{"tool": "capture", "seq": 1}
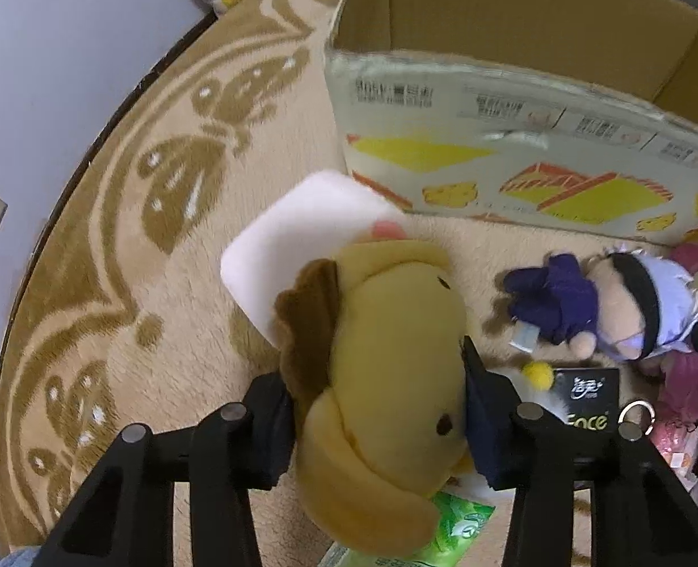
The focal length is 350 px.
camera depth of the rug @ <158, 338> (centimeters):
18.8
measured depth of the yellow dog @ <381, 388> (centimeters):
8.8
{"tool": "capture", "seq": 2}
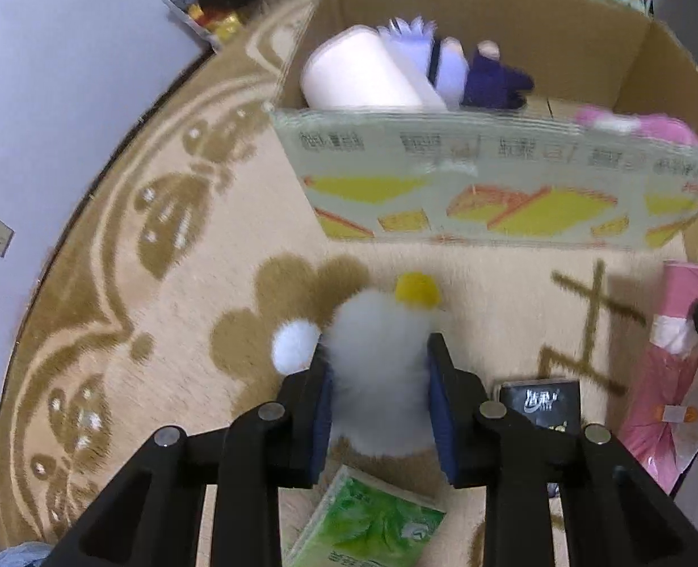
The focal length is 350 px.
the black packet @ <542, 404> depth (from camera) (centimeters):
14.8
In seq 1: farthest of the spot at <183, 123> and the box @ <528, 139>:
spot at <183, 123>
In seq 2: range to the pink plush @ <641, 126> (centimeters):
14.4
